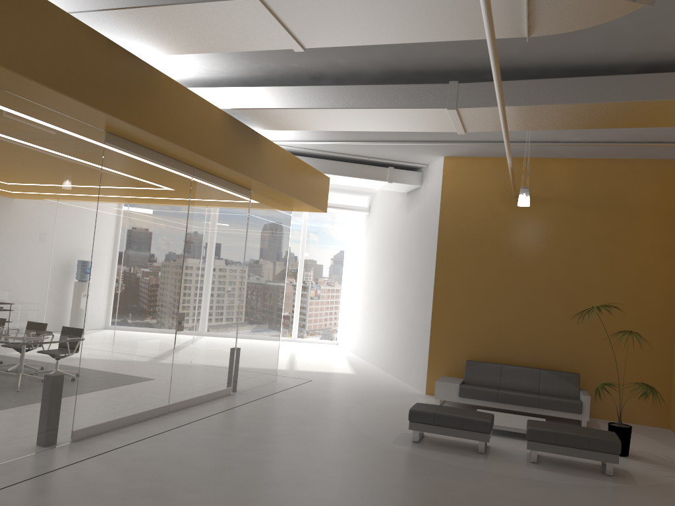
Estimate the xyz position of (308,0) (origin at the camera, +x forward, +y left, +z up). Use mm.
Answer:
(4686, 235, 2021)

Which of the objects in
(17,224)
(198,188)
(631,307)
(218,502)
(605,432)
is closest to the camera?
(218,502)

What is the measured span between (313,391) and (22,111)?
6.61 meters

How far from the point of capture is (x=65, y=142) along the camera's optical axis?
225 inches

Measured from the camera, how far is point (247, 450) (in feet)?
20.8

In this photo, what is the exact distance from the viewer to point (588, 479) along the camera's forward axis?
6.35m

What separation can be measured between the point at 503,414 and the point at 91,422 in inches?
228

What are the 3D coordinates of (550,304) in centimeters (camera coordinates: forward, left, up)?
(1033, -376, -90)

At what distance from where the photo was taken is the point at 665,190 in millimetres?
9911

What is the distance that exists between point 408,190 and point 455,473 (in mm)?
7734

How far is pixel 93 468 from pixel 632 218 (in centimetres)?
905

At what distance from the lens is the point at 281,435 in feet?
23.1

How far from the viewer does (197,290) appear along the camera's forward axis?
322 inches

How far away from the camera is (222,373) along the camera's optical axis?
354 inches

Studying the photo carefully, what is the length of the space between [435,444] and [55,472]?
431 centimetres

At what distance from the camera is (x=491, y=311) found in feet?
34.9

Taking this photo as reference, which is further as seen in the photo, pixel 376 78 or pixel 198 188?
pixel 198 188

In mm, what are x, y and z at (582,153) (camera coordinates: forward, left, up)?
(10074, -4220, 1710)

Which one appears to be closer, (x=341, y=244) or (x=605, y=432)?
(x=605, y=432)

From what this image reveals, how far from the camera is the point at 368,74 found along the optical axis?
725cm

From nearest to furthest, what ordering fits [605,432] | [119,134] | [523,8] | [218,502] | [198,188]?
1. [523,8]
2. [218,502]
3. [119,134]
4. [605,432]
5. [198,188]

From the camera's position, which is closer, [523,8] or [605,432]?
[523,8]

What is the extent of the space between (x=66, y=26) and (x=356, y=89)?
3325 millimetres
